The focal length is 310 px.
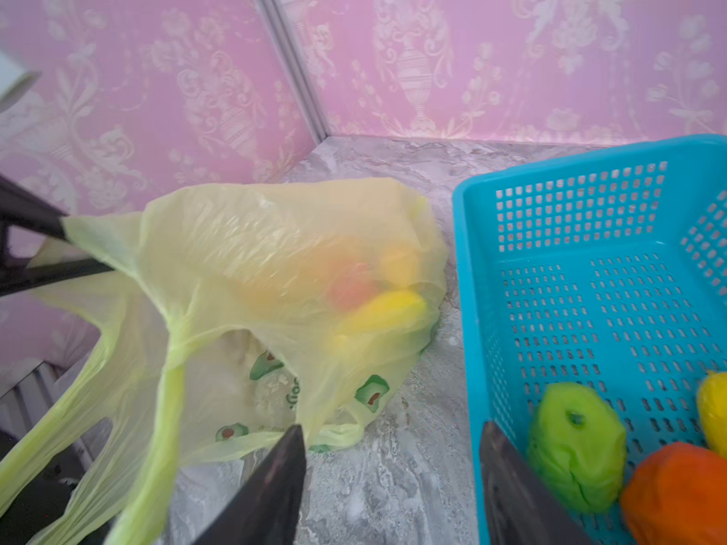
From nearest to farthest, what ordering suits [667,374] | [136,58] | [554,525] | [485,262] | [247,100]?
[554,525] → [667,374] → [485,262] → [136,58] → [247,100]

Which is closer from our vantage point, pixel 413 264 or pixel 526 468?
pixel 526 468

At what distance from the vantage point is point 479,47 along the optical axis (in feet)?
1.632

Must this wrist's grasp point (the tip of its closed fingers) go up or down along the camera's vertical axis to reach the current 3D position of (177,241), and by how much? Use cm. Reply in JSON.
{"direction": "up", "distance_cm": 6.9}

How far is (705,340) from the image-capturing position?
251mm

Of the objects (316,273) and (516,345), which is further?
(516,345)

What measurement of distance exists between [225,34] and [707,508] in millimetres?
895

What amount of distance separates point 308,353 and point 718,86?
58.9cm

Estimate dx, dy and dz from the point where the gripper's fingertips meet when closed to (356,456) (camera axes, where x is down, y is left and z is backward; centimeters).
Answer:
(11.6, 1.2, -20.4)

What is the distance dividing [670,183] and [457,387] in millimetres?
295

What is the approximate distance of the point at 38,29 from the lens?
18.61 inches

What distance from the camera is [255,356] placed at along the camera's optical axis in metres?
0.421

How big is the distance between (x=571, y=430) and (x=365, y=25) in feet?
2.289

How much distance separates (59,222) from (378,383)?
25.0 cm

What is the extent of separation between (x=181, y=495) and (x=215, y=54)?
0.710 m

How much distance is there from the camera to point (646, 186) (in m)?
0.296

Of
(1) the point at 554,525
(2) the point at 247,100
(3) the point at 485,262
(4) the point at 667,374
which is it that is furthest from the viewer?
(2) the point at 247,100

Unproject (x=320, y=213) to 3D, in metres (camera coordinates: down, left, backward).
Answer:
(-0.048, 0.036, -0.269)

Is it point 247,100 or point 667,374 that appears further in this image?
point 247,100

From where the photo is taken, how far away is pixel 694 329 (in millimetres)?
260

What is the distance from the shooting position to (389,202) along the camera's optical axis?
316 mm

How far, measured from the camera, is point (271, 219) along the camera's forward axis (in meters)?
0.252

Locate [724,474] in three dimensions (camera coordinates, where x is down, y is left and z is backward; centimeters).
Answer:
(10.9, -20.7, -16.0)

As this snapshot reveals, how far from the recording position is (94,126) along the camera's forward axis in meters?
0.541

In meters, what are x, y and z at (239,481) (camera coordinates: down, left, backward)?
(0.196, 0.123, -0.324)

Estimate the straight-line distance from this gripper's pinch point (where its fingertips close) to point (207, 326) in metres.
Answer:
0.139

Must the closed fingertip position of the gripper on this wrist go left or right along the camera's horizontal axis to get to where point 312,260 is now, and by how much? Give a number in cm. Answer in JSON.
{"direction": "left", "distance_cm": 5.0}
